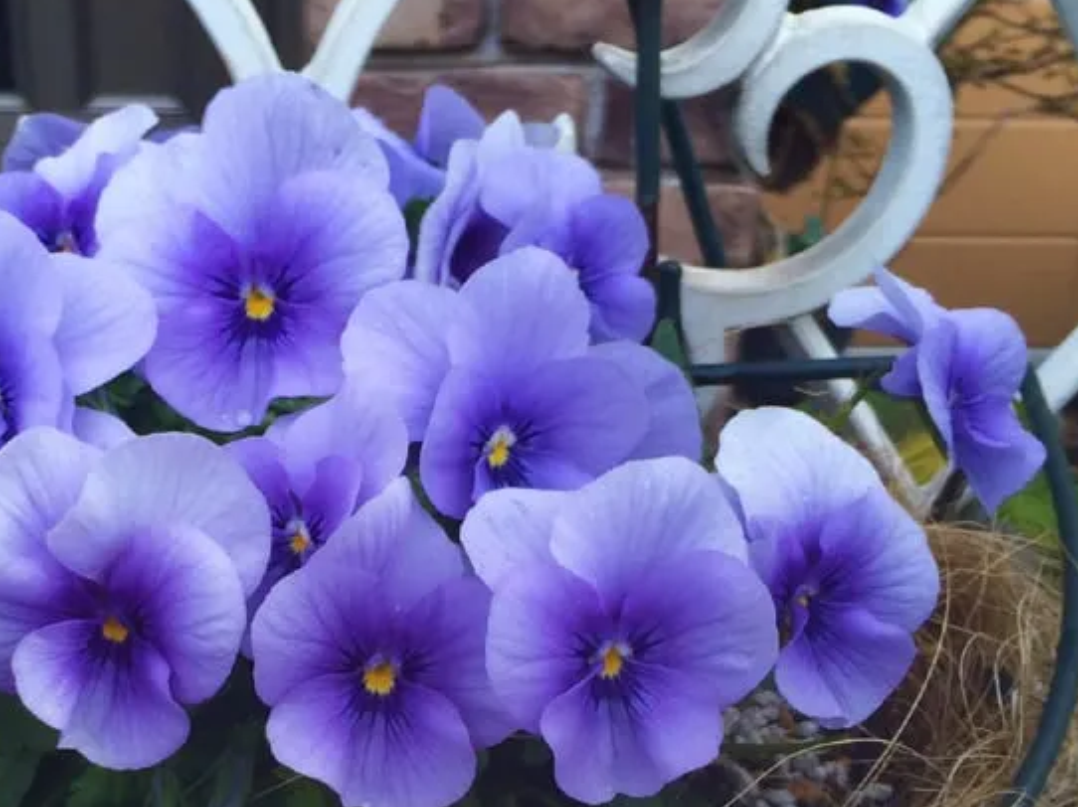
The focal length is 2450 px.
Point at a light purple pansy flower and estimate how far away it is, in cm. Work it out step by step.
Location: (255, 245)
Endpoints: (203, 424), (303, 78)
Size in pixels = sqrt((303 - 203)^2 + (424 - 78)^2) = 360 px
Physical size: about 6.8 cm
Depth = focal length * physical size / size in pixels = 2450 * 6.8 / 360 = 46.3 cm
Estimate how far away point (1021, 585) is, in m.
0.58
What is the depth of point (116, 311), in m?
0.45
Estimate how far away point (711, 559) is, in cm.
42.9
